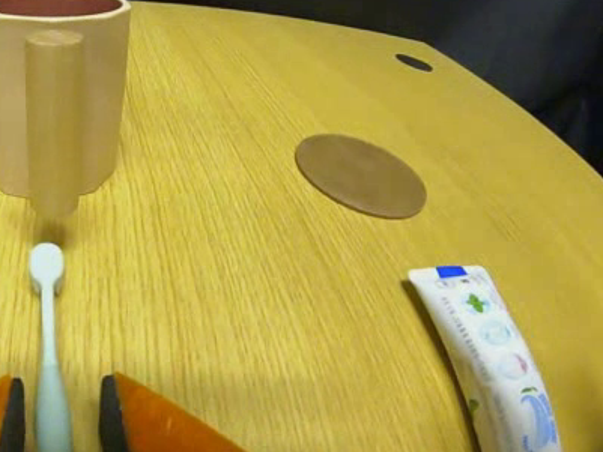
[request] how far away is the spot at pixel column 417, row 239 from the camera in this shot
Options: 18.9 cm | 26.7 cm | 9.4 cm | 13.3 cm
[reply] 26.7 cm
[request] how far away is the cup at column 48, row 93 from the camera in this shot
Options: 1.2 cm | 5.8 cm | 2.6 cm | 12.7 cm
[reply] 12.7 cm
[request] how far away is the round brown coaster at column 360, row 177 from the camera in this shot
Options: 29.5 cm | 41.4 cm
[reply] 29.5 cm
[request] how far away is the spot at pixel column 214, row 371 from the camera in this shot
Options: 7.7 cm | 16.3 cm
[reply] 16.3 cm
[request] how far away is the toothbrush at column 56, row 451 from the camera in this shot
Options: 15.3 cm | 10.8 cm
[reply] 10.8 cm
